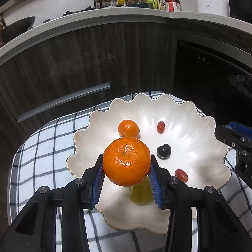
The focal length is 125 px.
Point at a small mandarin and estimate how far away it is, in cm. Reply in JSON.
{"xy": [128, 128], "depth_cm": 25.4}
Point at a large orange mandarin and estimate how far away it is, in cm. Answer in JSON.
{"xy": [127, 160], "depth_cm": 9.4}
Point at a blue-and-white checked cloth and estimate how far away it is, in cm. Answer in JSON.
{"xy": [42, 150], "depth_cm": 27.7}
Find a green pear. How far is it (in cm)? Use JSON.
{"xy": [141, 193], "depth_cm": 15.7}
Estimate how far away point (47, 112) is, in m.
0.582
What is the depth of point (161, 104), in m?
0.293
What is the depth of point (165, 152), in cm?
22.7
